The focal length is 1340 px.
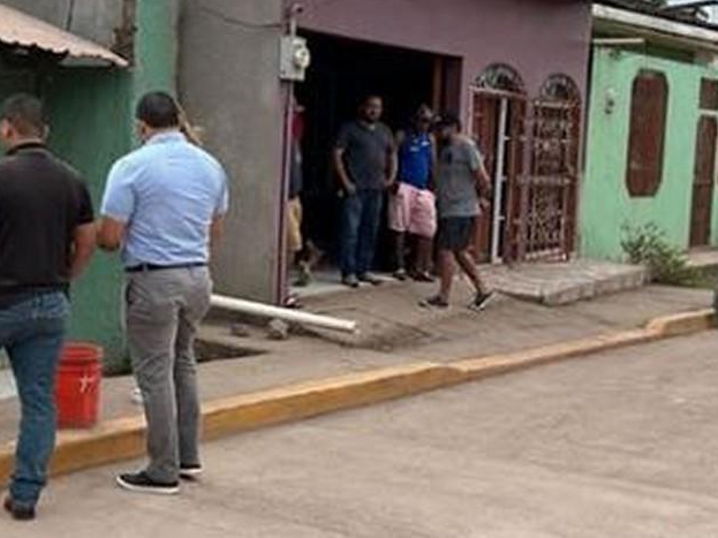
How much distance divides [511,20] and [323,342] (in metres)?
5.39

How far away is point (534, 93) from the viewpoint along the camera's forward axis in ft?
48.0

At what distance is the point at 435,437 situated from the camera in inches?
310

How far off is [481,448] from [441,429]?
0.54 m

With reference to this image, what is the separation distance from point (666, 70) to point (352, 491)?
12507 millimetres

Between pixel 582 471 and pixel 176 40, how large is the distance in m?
5.05

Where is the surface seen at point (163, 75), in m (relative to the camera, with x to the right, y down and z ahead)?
(-1.52, -1.50, 10.28)

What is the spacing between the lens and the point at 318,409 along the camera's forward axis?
27.2 feet

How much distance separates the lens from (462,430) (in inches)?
319

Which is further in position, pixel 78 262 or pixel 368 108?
pixel 368 108

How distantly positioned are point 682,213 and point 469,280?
708cm

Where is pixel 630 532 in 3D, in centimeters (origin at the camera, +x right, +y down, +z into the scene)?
(117, 114, 600)

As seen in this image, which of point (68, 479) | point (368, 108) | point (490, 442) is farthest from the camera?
point (368, 108)

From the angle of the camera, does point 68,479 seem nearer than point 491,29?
Yes

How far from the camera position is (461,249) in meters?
11.7

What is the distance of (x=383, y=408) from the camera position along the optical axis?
341 inches

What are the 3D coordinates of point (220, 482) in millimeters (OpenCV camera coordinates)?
(-663, 1020, 6447)

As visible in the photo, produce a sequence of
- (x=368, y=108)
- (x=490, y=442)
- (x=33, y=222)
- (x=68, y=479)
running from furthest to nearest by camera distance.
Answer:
(x=368, y=108)
(x=490, y=442)
(x=68, y=479)
(x=33, y=222)

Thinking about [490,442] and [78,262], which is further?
[490,442]

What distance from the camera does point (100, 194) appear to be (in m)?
10.2

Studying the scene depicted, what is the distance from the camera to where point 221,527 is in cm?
566

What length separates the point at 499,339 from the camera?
36.4ft

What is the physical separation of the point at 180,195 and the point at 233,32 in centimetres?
473
